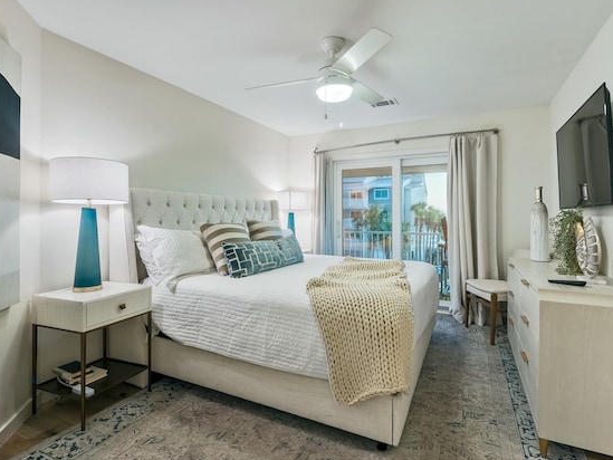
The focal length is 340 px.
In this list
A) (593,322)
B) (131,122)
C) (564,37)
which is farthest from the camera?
(131,122)

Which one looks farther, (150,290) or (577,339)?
(150,290)

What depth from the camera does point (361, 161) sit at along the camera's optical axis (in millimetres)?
4818

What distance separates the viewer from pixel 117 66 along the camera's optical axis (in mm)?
2673

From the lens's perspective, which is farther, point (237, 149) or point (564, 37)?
point (237, 149)

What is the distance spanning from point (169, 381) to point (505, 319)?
3.48 meters

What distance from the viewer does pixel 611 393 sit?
1.55m

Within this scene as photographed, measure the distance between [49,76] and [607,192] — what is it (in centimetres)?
348

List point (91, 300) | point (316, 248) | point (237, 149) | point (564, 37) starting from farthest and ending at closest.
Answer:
point (316, 248)
point (237, 149)
point (564, 37)
point (91, 300)

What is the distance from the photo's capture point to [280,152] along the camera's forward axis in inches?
197

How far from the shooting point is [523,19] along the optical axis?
208cm

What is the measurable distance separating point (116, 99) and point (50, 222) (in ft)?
3.61

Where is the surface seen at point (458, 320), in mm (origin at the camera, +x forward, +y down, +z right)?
(3933, 1062, 1774)

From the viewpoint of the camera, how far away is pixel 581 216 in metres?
2.30

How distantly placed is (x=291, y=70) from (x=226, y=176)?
1526 mm

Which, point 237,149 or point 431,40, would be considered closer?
point 431,40

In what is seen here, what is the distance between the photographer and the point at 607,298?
1.58 metres

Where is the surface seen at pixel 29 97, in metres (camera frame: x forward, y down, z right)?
(2.03, -0.80, -1.67)

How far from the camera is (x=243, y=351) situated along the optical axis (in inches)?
77.8

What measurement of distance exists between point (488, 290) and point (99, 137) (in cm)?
366

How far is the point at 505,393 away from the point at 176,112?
3555mm

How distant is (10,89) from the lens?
1.81 meters

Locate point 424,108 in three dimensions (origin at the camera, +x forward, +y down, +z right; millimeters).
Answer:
(3828, -1383, 1350)
